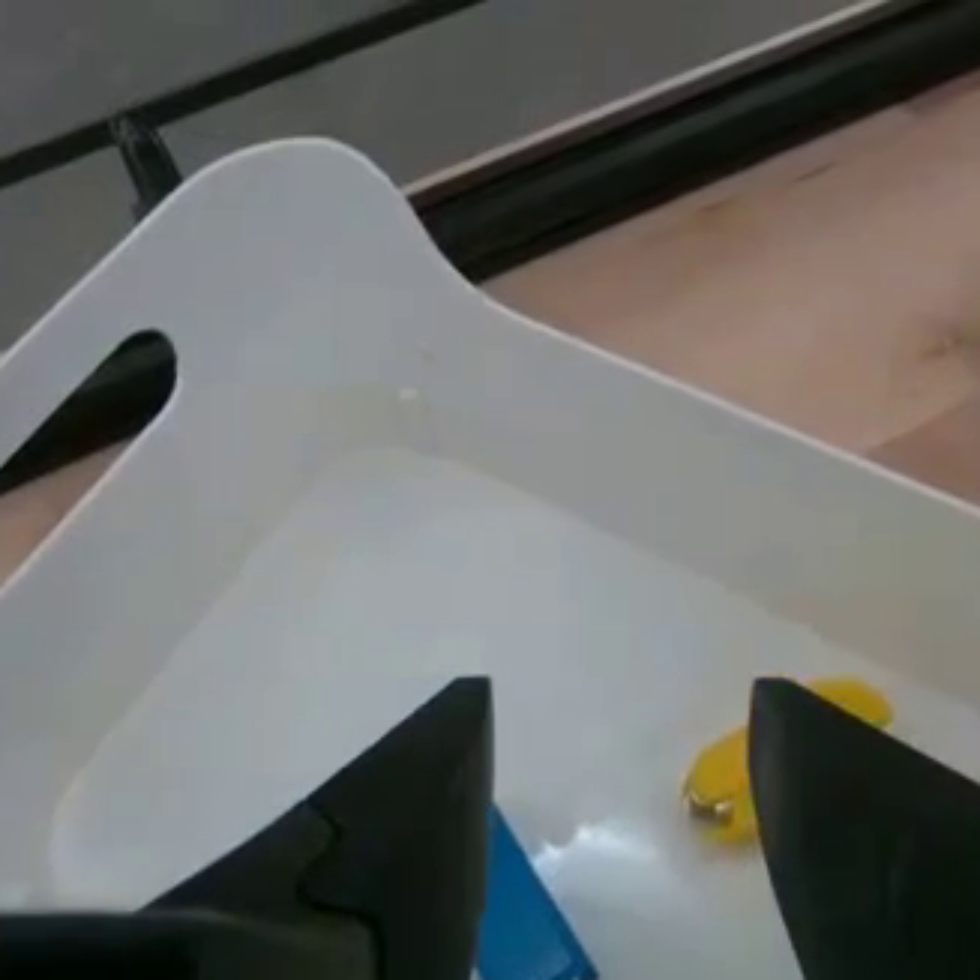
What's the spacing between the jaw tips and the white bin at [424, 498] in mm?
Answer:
About 122 millimeters.
